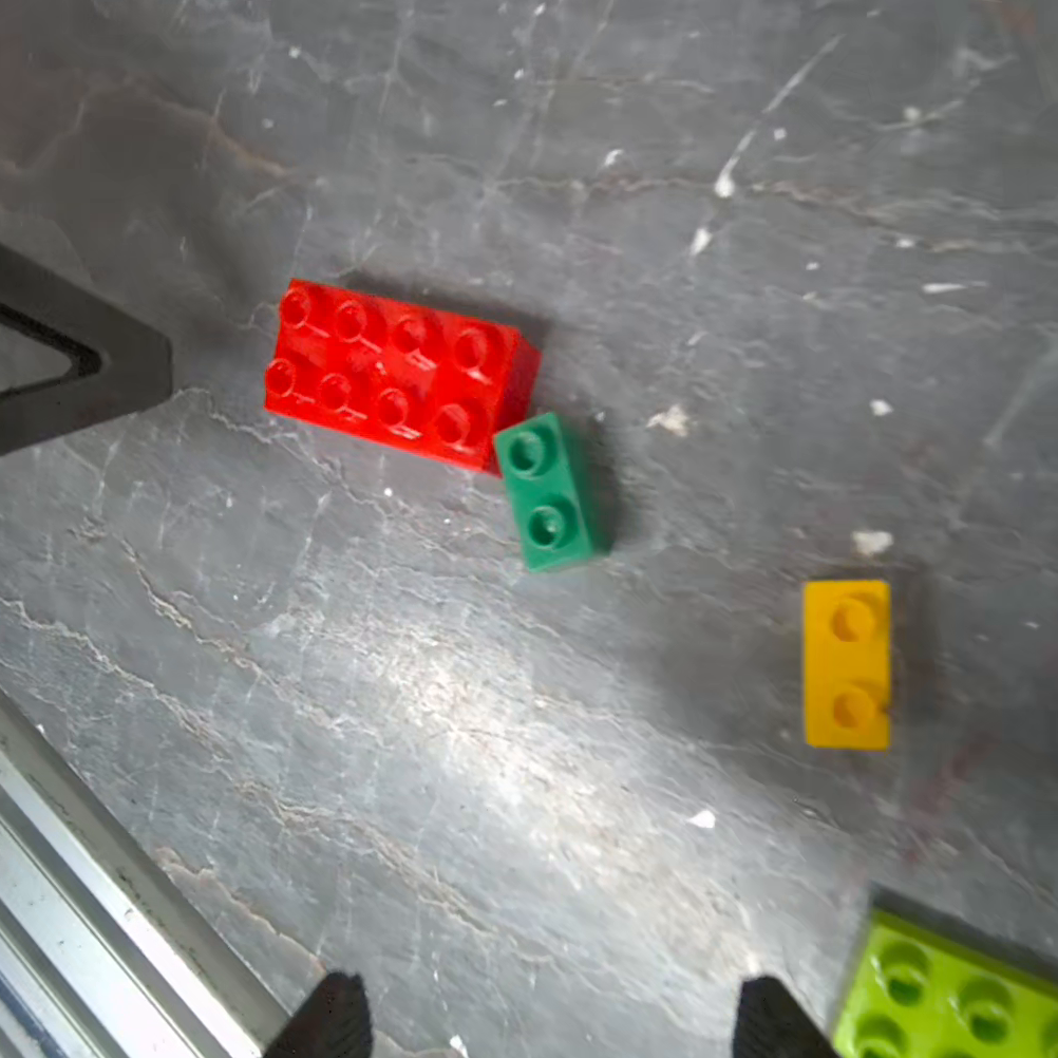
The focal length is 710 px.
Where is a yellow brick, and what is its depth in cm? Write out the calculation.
Position in the image: (846, 610)
Opposite edges: (804, 665), (889, 665)
Apparent span = 889 - 804 = 85 px
Real span ~ 1.6 cm
Depth = focal length * real span / apparent span = 710 * 1.6 / 85 = 13.4 cm
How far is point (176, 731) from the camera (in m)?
0.218
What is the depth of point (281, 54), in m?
0.199
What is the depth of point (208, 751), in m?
0.214
